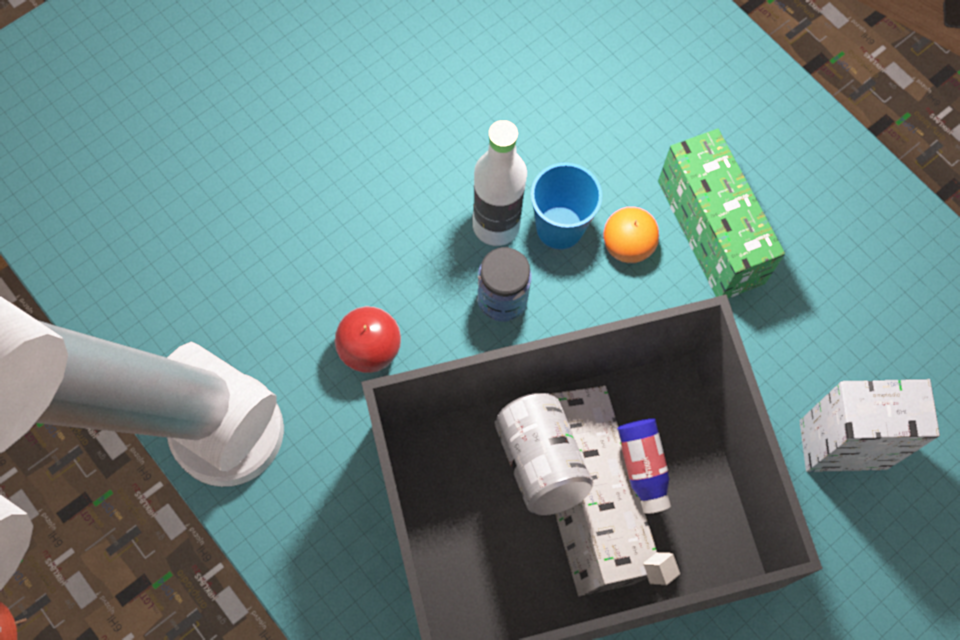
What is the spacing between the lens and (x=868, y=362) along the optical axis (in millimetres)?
1401

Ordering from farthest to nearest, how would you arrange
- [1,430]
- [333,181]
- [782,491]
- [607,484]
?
[333,181] > [607,484] > [782,491] > [1,430]

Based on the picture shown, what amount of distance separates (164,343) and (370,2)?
0.54 metres

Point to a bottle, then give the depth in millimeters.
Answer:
(645, 464), 1242 millimeters

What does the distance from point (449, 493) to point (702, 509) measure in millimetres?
292

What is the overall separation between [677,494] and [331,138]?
0.62 meters

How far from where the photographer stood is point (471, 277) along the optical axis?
1430 millimetres

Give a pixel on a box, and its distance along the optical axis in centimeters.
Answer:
[868,425], 120.8 centimeters

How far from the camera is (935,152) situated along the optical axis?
8.326 feet

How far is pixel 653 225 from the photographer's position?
1.40 meters

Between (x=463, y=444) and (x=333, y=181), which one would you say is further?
(x=333, y=181)

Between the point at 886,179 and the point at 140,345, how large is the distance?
0.96 meters

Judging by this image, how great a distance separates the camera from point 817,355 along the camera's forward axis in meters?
1.40

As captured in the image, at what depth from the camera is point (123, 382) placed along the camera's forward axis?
94.5cm

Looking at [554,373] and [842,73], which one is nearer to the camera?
[554,373]

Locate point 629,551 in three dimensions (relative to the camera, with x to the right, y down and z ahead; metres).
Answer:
(0.160, 0.248, 1.242)

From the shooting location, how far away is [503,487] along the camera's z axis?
1.34 metres

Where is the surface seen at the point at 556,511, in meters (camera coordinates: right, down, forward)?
(0.081, 0.203, 1.228)

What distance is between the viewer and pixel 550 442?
3.939 feet
